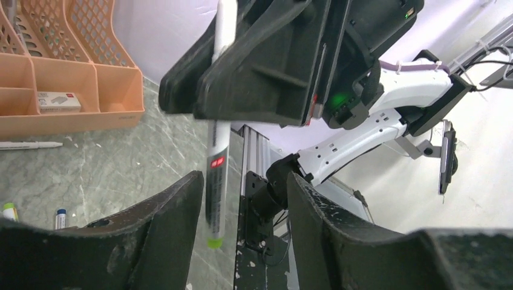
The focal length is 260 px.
In a straight line, how far is the white pen at 20,144 from the fingertips? (in millimetres) Answer: 356
